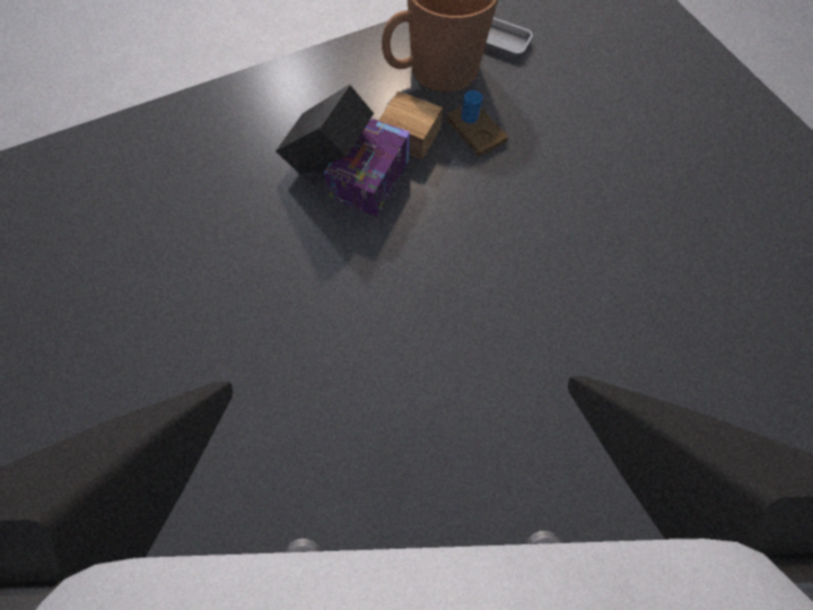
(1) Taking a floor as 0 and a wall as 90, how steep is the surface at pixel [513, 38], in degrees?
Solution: approximately 2°
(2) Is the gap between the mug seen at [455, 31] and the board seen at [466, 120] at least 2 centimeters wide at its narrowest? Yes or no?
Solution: yes
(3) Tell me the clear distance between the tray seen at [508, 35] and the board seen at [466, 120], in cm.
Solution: approximately 9 centimeters
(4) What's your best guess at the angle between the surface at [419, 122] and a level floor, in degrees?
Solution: approximately 0°
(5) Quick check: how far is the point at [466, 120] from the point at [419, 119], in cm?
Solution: approximately 6 centimeters
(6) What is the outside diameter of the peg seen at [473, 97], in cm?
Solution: approximately 2 centimeters
